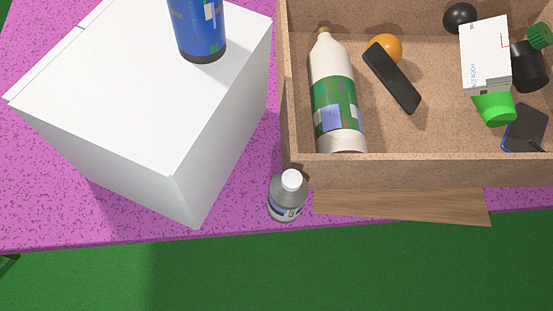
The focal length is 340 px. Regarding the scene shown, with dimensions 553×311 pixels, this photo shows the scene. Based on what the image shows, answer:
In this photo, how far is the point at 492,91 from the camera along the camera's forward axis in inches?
25.71

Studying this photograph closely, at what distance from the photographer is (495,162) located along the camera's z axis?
53.8cm

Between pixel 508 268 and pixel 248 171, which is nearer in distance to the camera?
pixel 248 171

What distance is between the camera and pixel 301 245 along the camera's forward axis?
1.483 meters

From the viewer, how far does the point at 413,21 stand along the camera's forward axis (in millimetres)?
772

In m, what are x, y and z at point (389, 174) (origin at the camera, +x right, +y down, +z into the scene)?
(0.188, 0.031, 0.562)

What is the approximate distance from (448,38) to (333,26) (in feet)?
0.931

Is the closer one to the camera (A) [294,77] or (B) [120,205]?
(B) [120,205]

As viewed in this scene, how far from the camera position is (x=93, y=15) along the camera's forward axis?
464mm

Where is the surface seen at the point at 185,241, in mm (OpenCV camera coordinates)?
(-390, 369, 1454)

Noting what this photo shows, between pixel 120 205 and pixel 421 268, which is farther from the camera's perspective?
pixel 421 268

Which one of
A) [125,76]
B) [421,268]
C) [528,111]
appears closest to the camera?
[125,76]

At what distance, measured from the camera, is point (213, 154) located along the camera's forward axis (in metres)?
0.474

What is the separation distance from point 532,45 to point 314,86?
1.541ft

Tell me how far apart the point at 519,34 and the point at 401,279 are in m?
1.037

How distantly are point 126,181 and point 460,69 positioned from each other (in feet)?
2.391

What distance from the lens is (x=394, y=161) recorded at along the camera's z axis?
1.705ft

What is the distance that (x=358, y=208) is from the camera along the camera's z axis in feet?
1.968

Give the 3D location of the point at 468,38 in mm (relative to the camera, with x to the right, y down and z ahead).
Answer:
(363, -221, 640)

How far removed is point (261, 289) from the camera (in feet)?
4.554

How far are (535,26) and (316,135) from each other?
0.516m

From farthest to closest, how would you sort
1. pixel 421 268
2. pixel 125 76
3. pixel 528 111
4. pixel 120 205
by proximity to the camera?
pixel 421 268
pixel 528 111
pixel 120 205
pixel 125 76

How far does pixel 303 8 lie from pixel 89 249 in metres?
1.290
